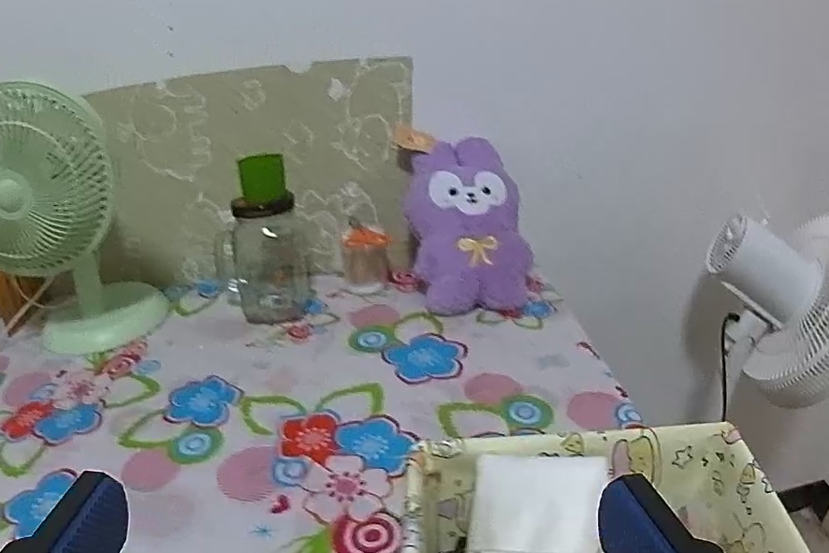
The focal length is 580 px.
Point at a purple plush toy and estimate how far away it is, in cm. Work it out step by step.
Pixel: (469, 230)
Edges: (413, 235), (519, 221)
Span in the image = sqrt((519 - 413)^2 + (235 - 221)^2) = 107 px
True span ≈ 12.8 cm
Depth = focal length * true span / span in the image = 580 * 12.8 / 107 = 69.4 cm
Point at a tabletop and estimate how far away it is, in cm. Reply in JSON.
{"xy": [216, 422], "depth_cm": 49.7}
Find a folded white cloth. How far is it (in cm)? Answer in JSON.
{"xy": [530, 539], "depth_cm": 24.4}
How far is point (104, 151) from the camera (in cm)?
51.7
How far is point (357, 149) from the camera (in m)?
0.72
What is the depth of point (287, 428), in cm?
48.6
